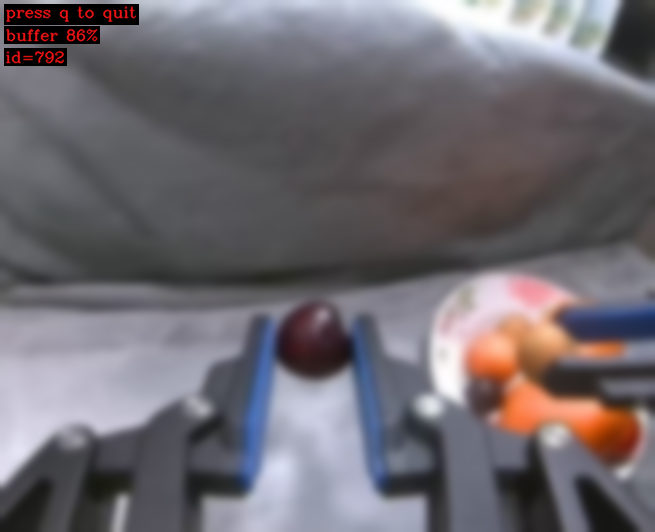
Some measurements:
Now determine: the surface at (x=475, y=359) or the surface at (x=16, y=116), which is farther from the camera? the surface at (x=475, y=359)
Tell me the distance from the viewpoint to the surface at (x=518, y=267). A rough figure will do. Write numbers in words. thirty-six centimetres
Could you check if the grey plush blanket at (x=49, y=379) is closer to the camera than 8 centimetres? no
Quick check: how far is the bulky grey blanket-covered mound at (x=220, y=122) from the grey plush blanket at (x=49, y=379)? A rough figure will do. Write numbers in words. seventeen centimetres
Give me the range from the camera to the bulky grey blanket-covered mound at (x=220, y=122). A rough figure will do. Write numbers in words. eighteen centimetres
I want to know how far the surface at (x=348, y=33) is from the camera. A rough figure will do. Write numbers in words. seventeen centimetres
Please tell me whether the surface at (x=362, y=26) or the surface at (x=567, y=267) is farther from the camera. the surface at (x=567, y=267)
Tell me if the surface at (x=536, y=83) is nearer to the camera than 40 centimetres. yes
